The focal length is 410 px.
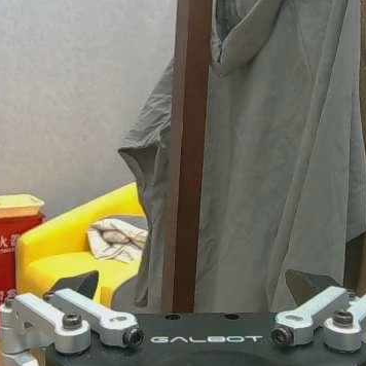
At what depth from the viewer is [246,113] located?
0.512 m

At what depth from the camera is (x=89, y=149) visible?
7.734ft

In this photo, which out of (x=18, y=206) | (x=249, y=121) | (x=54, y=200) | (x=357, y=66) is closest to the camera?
(x=357, y=66)

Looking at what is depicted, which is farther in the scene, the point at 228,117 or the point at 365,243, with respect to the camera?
the point at 228,117

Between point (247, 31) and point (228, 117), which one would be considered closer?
point (247, 31)

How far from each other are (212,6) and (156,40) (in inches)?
86.44

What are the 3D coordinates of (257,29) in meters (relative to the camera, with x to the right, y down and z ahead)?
(0.087, -0.181, 0.478)

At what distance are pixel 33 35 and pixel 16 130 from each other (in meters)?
0.490

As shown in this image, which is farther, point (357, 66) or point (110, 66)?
point (110, 66)

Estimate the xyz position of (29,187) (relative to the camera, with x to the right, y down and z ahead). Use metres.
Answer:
(-0.813, 0.024, 2.119)

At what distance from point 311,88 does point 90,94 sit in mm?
2033

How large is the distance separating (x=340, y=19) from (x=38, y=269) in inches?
64.35

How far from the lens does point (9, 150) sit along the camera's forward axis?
2.025 metres

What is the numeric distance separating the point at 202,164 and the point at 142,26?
2193 millimetres

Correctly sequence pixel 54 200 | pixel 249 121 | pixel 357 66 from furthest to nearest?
pixel 54 200 > pixel 249 121 > pixel 357 66

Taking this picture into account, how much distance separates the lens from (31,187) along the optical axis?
6.982 ft

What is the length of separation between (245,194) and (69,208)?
193.9cm

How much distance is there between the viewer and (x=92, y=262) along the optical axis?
178.0 cm

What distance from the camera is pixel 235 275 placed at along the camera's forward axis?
1.646ft

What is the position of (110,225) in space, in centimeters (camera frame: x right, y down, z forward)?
(-34.4, 20.3, 191.8)

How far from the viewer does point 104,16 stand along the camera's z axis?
231.8 cm

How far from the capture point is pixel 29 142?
2095 millimetres

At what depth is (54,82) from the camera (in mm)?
2160
